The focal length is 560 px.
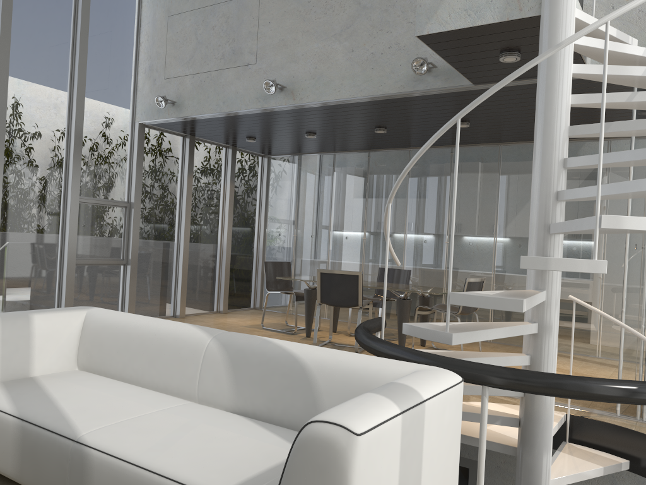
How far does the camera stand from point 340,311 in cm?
887

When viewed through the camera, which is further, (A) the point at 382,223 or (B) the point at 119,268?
(A) the point at 382,223

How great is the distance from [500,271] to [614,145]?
2.08 meters

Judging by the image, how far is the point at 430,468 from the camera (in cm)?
200

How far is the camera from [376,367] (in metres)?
2.37

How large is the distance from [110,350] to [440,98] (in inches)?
152

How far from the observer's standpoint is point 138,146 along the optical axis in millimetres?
7487

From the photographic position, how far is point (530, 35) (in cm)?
380

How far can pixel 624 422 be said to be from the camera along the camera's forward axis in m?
4.18

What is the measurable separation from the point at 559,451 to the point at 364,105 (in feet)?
12.2

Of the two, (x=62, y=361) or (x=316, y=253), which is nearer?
(x=62, y=361)

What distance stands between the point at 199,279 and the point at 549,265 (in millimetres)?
6841

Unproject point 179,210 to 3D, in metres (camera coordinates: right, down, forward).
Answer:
(-2.12, -0.47, 8.28)

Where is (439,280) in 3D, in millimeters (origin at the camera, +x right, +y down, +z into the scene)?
(1658, 535, 7968)

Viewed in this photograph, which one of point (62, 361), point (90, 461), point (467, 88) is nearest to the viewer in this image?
point (90, 461)

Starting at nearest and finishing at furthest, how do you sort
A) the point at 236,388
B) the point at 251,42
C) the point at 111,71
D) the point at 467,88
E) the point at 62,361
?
the point at 236,388 → the point at 62,361 → the point at 467,88 → the point at 251,42 → the point at 111,71

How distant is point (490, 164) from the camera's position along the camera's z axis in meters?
7.66

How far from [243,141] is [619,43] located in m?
5.78

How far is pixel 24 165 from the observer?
249 inches

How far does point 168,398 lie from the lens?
282cm

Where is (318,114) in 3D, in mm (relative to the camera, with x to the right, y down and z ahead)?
(-47, -1476, 6462)

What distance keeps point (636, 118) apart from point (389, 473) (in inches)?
152

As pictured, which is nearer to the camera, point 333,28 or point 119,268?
point 333,28
